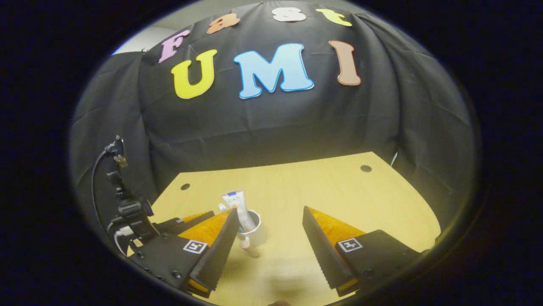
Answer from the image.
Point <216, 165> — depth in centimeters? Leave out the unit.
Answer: 76.7
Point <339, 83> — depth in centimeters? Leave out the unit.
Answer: 48.9
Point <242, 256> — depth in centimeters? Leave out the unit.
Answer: 23.7
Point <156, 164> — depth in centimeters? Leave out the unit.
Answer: 67.6
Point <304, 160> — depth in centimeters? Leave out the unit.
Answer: 70.2
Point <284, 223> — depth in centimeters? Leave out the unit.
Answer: 32.7
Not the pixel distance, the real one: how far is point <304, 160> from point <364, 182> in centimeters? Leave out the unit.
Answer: 34.6
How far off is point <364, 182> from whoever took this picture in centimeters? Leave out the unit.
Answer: 41.3
